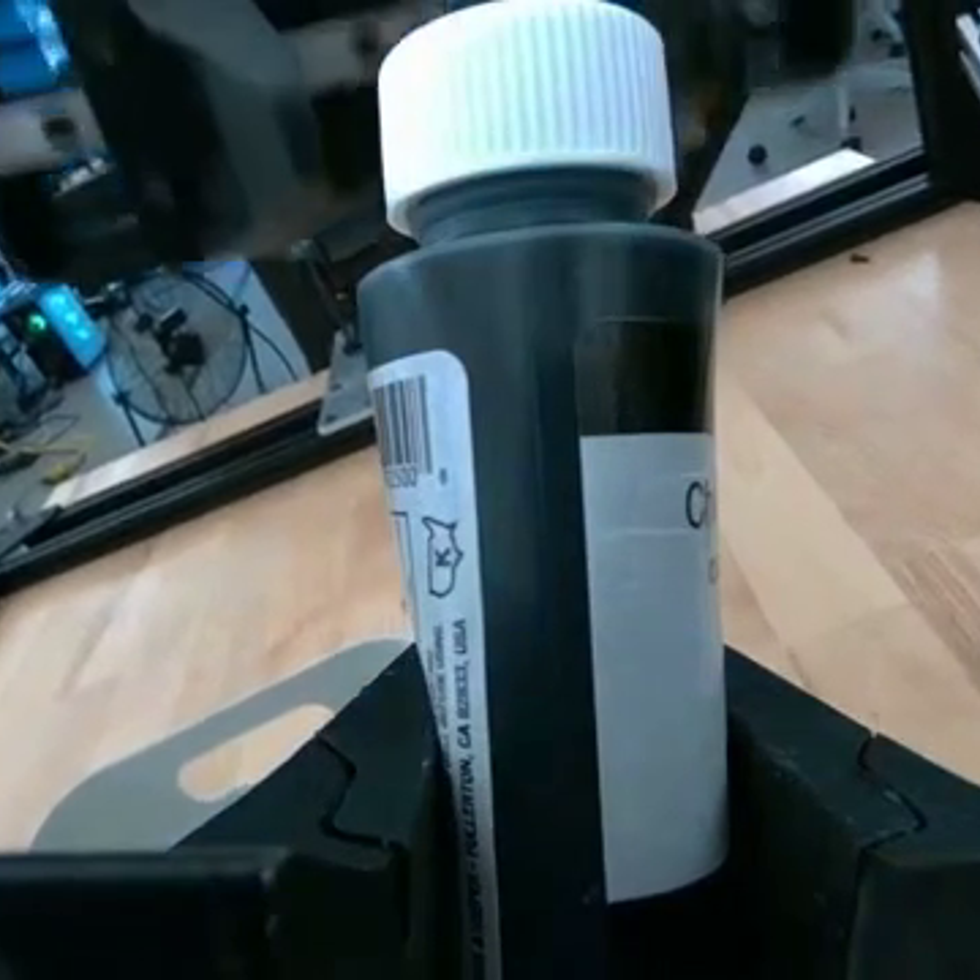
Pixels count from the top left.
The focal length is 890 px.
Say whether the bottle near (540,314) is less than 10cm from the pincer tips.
Yes.
